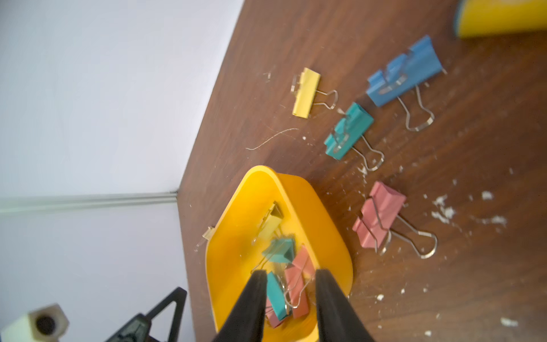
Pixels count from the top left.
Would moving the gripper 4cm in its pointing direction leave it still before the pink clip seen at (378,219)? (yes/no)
Yes
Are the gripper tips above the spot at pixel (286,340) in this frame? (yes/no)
Yes
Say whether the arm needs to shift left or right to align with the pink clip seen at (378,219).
Right
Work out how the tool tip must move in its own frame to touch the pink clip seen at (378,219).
8.6cm to the right, 2.3cm down, 7.3cm forward
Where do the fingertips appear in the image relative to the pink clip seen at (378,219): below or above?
Below
